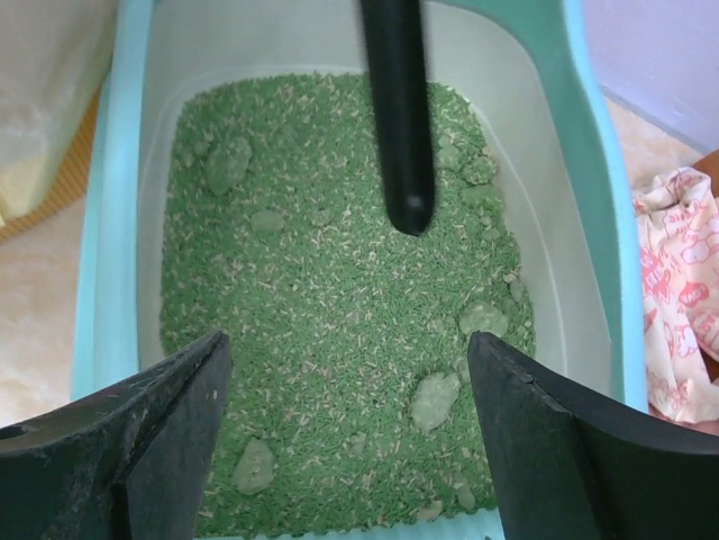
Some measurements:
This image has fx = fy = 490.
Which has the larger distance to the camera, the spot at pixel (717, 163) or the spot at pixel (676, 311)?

the spot at pixel (717, 163)

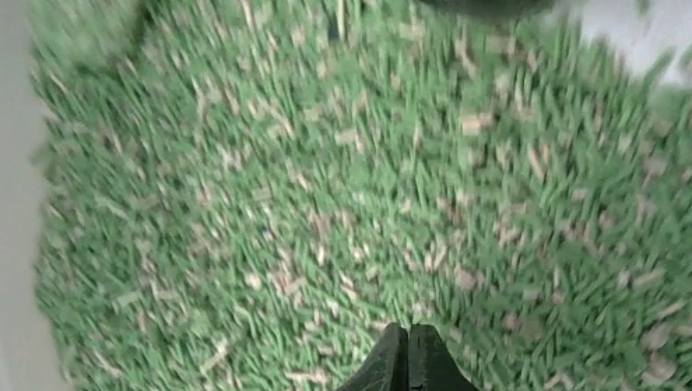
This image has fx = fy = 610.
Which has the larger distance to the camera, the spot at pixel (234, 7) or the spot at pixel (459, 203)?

the spot at pixel (234, 7)

